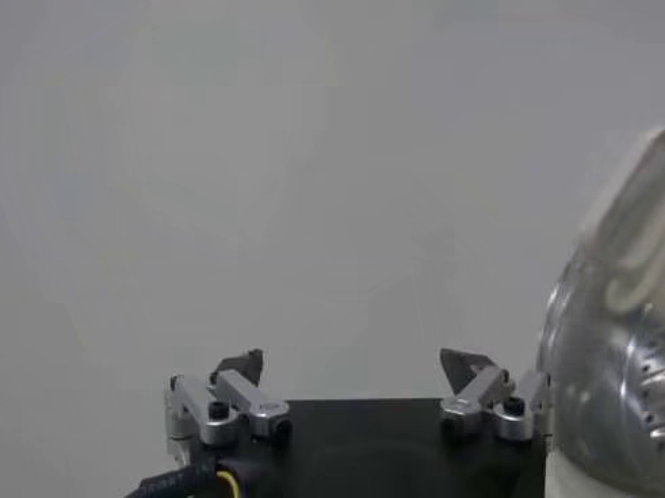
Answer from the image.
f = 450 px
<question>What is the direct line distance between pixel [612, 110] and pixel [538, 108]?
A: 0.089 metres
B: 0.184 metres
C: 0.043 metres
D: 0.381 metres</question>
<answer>A</answer>
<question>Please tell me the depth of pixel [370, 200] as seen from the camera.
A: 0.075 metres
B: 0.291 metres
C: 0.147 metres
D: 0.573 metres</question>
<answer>D</answer>
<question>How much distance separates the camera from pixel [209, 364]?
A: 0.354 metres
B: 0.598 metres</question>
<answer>B</answer>
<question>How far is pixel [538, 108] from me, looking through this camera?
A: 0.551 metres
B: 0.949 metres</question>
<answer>A</answer>
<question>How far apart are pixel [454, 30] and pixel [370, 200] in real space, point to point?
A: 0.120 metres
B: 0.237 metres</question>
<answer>B</answer>
